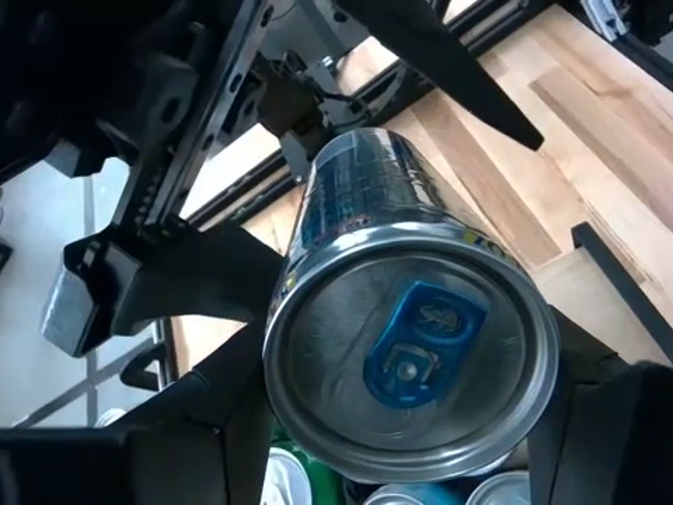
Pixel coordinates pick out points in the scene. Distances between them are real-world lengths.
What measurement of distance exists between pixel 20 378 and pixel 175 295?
2915mm

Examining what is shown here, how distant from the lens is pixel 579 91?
54.9cm

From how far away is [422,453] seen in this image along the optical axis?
0.085m

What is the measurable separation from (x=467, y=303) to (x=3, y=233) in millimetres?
4000

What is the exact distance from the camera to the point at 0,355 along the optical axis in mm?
2591

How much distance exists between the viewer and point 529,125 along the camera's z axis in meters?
0.122

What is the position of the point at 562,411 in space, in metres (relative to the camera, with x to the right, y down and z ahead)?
(0.036, 0.025, 0.074)

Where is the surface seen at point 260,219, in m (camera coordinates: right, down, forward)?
(-0.124, -0.053, 0.732)

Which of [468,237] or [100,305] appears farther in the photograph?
[100,305]

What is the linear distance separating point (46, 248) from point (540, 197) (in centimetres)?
310.5

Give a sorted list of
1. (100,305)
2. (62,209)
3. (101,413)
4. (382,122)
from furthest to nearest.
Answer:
1. (62,209)
2. (101,413)
3. (382,122)
4. (100,305)

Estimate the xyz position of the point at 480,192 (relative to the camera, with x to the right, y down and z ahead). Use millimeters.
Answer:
(174, -72, 562)

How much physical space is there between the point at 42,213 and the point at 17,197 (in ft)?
1.712

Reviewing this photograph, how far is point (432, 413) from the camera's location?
8.4 centimetres

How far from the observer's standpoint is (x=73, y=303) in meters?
0.136

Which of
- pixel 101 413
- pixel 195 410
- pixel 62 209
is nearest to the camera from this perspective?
pixel 195 410

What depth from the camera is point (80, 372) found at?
217.4 cm

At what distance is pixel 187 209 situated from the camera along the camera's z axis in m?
0.828

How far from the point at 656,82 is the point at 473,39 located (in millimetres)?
234

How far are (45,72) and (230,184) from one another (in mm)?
696

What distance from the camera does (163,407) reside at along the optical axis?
0.065m

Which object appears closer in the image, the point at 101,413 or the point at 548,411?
the point at 548,411

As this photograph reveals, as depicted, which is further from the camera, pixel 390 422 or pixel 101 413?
pixel 101 413
